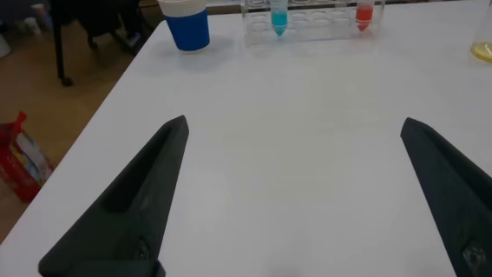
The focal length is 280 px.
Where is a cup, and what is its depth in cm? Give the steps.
Location: (182, 2)
Edges: (166, 21), (207, 17)
Size in the image = √((207 - 166)² + (21 - 17)²) = 41 px
Actual size ≈ 6.4 cm
Depth = focal length · actual size / size in the image = 280 · 6.4 / 41 = 43.7 cm
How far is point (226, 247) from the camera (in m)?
0.232
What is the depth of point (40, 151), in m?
1.175
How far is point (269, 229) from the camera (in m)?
0.242
